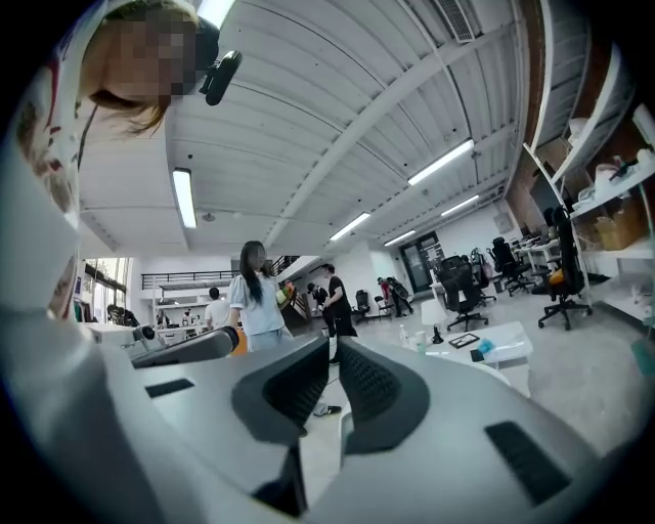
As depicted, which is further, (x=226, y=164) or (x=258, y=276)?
(x=226, y=164)

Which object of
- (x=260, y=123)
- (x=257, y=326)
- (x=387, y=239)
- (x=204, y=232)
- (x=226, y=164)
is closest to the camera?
(x=257, y=326)

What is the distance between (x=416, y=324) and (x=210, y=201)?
4.861 meters

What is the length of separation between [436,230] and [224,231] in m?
6.506

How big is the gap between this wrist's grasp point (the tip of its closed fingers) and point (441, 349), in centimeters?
134.6

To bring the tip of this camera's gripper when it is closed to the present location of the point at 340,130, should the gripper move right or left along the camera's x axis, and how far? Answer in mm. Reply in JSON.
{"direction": "right", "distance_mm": 117}

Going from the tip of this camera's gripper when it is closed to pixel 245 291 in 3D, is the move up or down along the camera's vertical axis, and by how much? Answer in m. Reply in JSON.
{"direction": "down", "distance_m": 0.170}

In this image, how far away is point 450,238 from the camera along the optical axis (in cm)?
461.9

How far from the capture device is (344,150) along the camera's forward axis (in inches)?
68.53

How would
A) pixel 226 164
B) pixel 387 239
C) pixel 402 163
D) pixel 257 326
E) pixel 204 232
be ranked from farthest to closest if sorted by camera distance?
1. pixel 387 239
2. pixel 204 232
3. pixel 402 163
4. pixel 226 164
5. pixel 257 326

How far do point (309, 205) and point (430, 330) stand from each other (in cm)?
345.8

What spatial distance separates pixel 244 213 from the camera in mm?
2372

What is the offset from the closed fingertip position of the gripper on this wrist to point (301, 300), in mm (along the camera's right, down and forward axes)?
(-1248, 1586, 6174)

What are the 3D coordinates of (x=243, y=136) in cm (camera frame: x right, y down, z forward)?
(-101.9, -143.9, 135.2)

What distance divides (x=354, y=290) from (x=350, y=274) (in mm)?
592

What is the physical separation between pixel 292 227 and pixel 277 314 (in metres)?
2.844

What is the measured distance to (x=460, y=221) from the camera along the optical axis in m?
4.380

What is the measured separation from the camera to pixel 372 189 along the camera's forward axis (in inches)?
116.81

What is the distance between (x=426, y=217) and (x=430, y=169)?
117.66 inches

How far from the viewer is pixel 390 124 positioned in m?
1.594

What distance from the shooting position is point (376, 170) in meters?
2.439

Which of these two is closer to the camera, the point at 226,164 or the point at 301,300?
the point at 226,164

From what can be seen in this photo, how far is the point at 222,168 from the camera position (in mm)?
1646

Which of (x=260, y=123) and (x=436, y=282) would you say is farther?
(x=436, y=282)

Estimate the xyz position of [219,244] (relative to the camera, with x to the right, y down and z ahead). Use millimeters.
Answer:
(-2856, -438, 3434)

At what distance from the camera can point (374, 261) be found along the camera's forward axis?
16.870 feet

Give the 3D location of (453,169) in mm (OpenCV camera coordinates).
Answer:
(2756, -2072, 2634)
